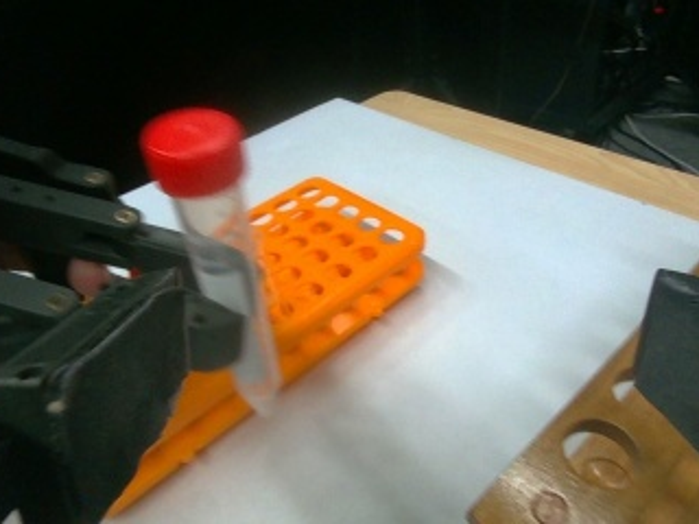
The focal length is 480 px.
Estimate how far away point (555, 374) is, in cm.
27.1
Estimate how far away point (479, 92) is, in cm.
157.3
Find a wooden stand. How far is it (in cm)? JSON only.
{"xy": [608, 468], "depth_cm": 15.0}
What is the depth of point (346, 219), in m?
0.331
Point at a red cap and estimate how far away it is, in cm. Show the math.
Position in the image: (191, 138)
Endpoints: (187, 110), (197, 195)
Apparent size = √((197 − 187)² + (195 − 110)²) = 86 px
True size ≈ 2.0 cm
Distance = focal length × true size ÷ apparent size = 480 × 2.0 ÷ 86 = 11.2 cm
